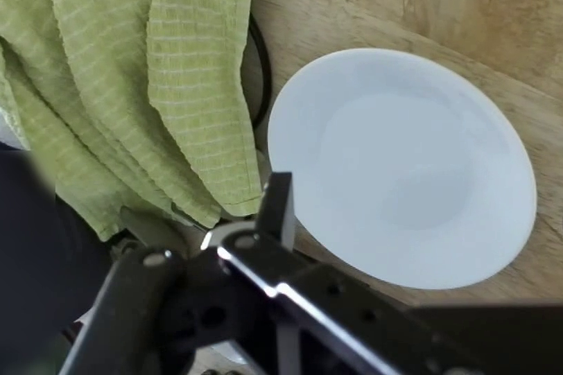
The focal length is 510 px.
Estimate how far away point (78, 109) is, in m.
0.362
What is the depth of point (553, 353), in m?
0.084
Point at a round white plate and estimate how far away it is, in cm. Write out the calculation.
Location: (401, 153)
Edge pixels: (276, 99), (528, 238)
Size in the image = √((528 - 276)² + (238 - 99)²) = 288 px
Real size ≈ 17.1 cm
Depth = focal length × real size / size in the image = 510 × 17.1 / 288 = 30.3 cm
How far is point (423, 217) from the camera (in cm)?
33.1
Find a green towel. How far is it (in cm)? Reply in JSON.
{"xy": [200, 77], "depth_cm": 32.9}
